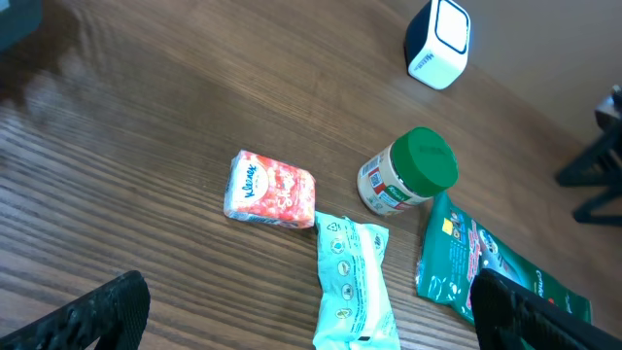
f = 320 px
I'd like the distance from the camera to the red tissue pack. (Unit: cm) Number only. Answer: 25.7
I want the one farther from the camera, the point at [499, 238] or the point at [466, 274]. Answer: point at [499, 238]
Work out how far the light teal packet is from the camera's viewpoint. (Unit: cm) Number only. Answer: 24.9
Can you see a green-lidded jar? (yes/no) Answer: Yes
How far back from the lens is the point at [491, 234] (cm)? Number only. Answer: 41.2
